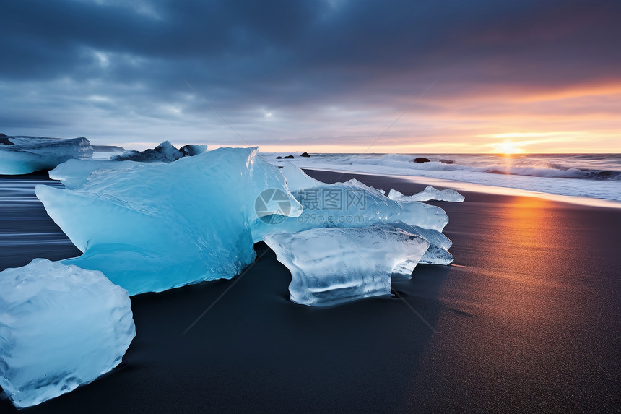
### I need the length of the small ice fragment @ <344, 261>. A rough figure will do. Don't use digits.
Three feet.

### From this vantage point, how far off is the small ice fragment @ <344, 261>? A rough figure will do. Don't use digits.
Seven feet.

